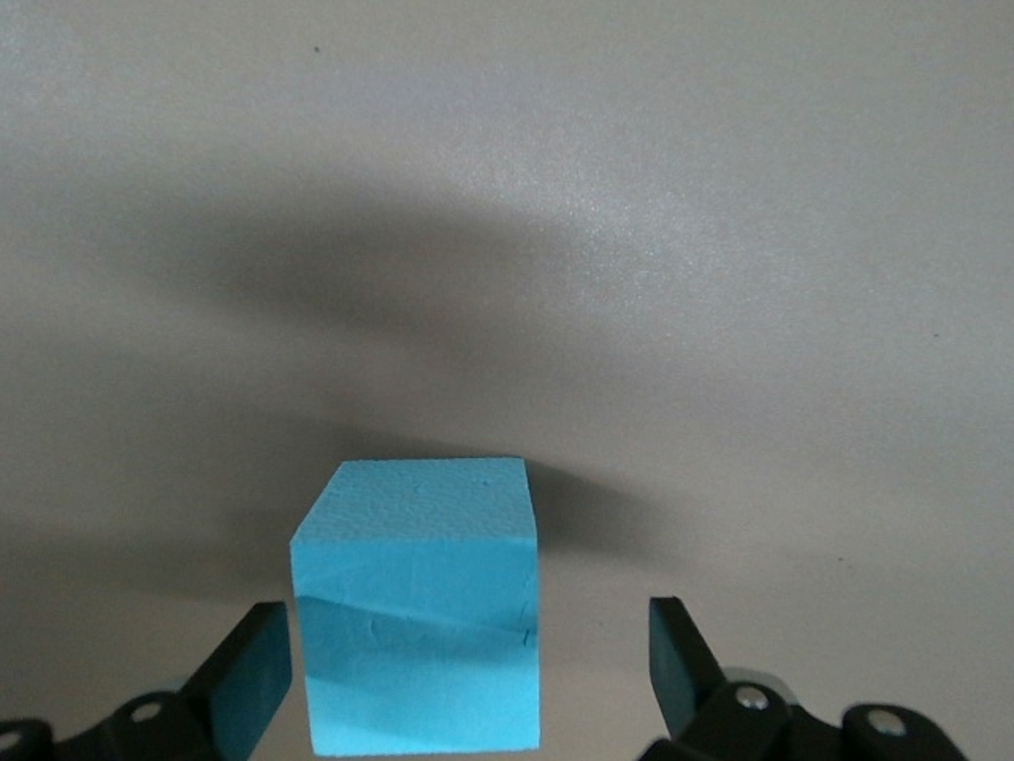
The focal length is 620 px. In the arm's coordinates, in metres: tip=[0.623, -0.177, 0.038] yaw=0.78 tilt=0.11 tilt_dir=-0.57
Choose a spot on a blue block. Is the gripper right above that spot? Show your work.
Blue block: at (417, 569)
Spot straight below the gripper: (470, 606)
Offset right in the picture ≈ -0.011 m
Offset up in the picture ≈ 0.020 m
Picture right, in the arm's axes = (cos(yaw), sin(yaw)) = (cos(0.78), sin(0.78)) = (0.711, 0.703)
Picture up, in the arm's axes = (-sin(yaw), cos(yaw)) = (-0.703, 0.711)
Move = offset right × picture right + offset up × picture up = -0.011 × (0.711, 0.703) + 0.020 × (-0.703, 0.711) = (-0.022, 0.006) m
Goal = tip + move = (0.623, -0.177) + (-0.022, 0.006) = (0.601, -0.171) m
Distance to move = √((-0.022)² + 0.006²) = 0.023 m
Lined up (within 0.02 m)? 0.023 ≥ 0.02, so no
